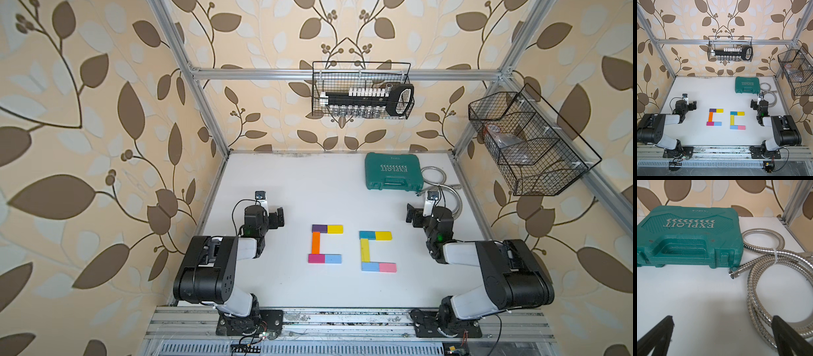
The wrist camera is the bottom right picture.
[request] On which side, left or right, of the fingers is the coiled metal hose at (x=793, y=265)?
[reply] Right.
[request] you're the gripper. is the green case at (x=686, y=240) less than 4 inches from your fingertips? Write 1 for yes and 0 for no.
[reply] 0
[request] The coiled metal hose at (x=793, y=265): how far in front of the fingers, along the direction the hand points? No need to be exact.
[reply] 6 inches.
